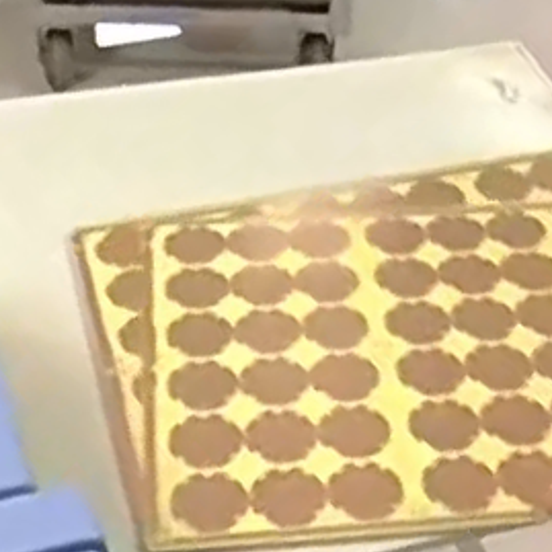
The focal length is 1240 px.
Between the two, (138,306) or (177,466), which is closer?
(177,466)

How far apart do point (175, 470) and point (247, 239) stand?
22.3 centimetres

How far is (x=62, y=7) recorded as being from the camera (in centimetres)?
229.4

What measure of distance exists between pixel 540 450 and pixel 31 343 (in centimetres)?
33.6

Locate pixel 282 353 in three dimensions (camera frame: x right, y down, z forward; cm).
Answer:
(0.4, 5.3, 84.0)

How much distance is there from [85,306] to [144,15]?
1529 millimetres

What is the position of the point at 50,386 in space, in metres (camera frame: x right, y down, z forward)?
(-0.143, 0.070, 0.795)

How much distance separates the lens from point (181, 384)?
0.813m

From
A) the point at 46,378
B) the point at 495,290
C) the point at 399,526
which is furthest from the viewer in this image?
the point at 495,290

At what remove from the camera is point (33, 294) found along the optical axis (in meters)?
0.868

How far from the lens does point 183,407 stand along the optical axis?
0.797 metres

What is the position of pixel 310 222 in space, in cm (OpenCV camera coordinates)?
(2.7, -4.1, 94.2)

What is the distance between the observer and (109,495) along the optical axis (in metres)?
0.746

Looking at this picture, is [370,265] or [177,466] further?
[370,265]

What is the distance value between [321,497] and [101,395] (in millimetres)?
161

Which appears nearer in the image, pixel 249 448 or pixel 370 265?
pixel 249 448

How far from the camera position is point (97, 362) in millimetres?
826

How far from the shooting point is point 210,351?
842 mm

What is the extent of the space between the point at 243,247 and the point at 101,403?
18.0cm

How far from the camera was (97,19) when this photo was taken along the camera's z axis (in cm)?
228.7

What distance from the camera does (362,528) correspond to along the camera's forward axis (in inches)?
28.48

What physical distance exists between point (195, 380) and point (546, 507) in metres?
0.239

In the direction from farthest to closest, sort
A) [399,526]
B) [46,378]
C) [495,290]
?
[495,290], [46,378], [399,526]
